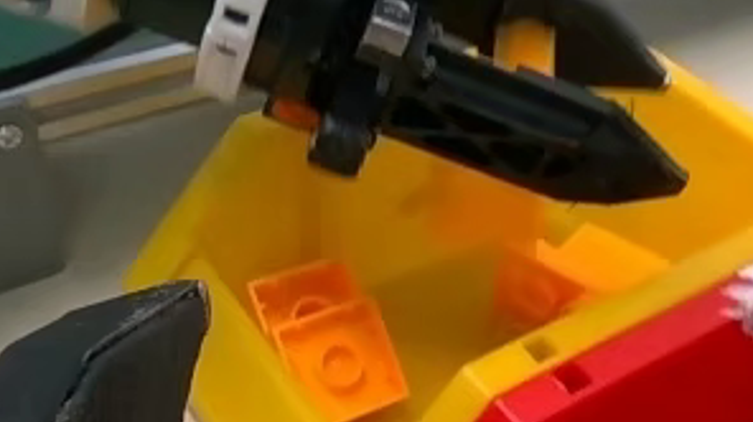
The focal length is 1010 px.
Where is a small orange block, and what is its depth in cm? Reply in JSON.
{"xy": [342, 359], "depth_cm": 27.2}
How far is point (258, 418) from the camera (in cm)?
24.2
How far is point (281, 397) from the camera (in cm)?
23.7
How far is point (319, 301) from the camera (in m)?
0.282
